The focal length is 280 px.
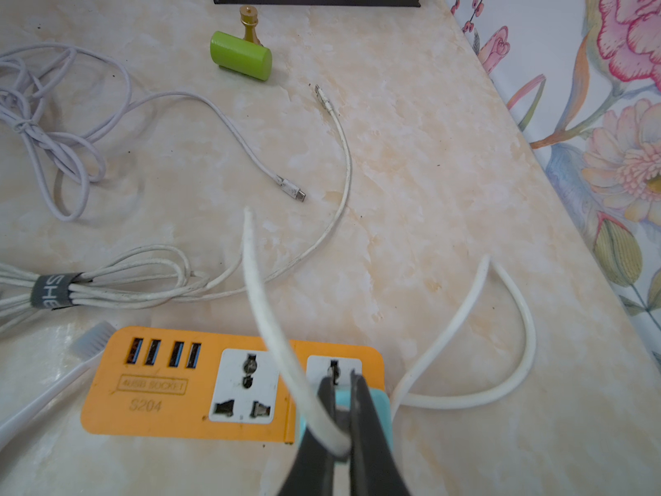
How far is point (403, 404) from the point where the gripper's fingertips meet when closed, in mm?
119

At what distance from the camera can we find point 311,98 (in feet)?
1.01

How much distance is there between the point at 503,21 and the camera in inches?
15.11

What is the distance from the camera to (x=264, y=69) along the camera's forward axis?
293mm

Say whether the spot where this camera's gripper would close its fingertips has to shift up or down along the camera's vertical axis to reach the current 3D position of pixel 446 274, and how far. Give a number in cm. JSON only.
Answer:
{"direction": "up", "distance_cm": 2.6}

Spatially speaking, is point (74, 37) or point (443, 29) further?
point (443, 29)

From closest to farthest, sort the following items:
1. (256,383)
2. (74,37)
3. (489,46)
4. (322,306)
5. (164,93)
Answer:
(256,383)
(322,306)
(164,93)
(74,37)
(489,46)

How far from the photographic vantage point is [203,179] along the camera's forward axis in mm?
245

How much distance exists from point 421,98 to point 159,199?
307mm

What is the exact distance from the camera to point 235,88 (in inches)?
11.61

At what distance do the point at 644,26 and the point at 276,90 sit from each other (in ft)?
1.19

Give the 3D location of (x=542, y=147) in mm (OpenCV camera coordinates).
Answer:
(278, -123, 349)

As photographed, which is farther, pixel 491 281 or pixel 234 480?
pixel 491 281

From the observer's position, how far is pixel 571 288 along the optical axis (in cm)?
25.6

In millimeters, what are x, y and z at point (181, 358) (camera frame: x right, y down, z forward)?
(-81, 56, 157)

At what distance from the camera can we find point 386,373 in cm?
20.1

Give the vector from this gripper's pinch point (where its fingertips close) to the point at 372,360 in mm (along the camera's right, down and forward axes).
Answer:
(19, 10, 57)

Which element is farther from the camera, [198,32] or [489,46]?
[489,46]

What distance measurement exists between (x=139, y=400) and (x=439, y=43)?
0.51 m

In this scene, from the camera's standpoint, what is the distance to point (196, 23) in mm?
330

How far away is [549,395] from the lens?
0.696ft

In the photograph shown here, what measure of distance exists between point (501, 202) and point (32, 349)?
0.39m

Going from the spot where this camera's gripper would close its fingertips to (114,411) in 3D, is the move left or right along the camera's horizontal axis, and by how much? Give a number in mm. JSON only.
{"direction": "left", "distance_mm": 111}

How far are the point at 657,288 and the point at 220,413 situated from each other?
0.39 metres

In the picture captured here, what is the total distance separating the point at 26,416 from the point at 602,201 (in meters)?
0.50

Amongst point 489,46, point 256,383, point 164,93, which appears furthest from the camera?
point 489,46

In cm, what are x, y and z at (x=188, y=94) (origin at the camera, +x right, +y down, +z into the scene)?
(-14.1, -14.3, 27.6)
